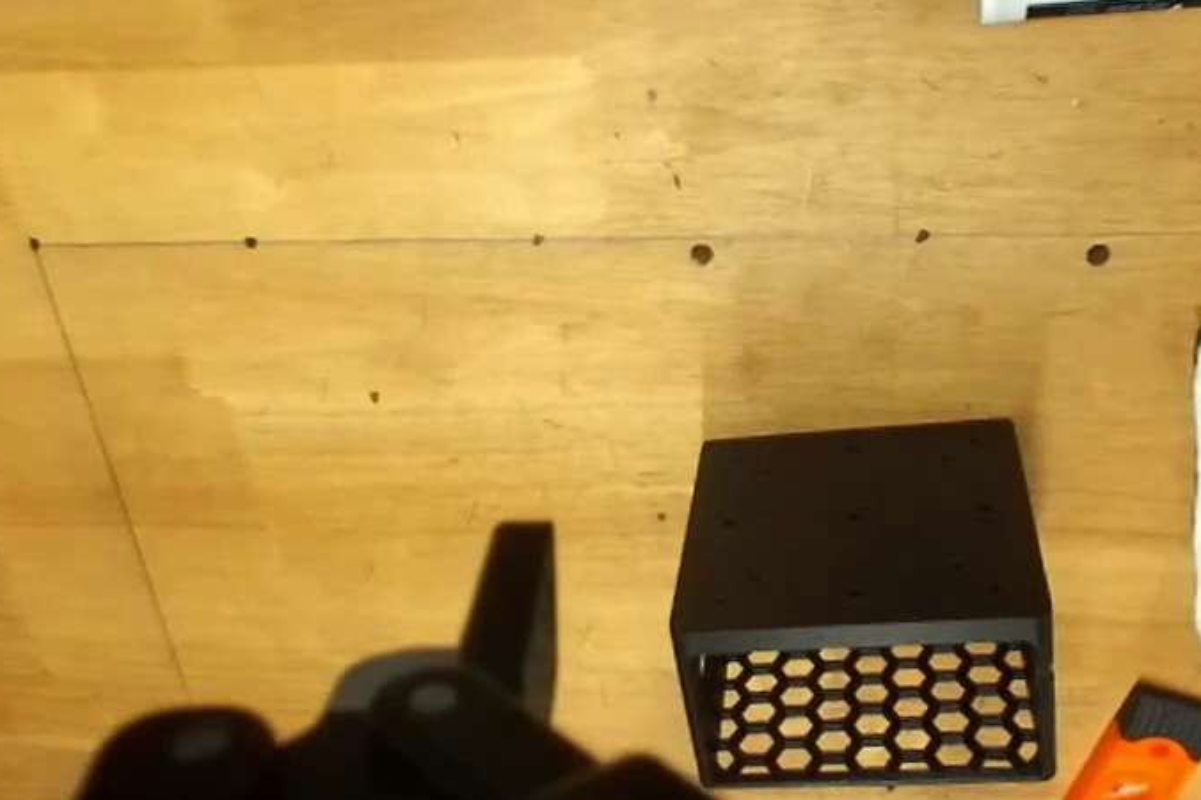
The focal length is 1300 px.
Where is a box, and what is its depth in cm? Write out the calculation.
Pixel: (860, 536)
Edge pixels: (671, 610), (1048, 600)
Apparent span = √((1048 − 671)² + (610 − 600)²) = 377 px
Real span ≈ 13.4 cm
Distance = focal length × real span ÷ apparent span = 1300 × 13.4 ÷ 377 = 46.2 cm
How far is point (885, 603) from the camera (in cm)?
46.3
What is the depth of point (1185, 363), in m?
0.539
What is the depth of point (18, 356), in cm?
61.9
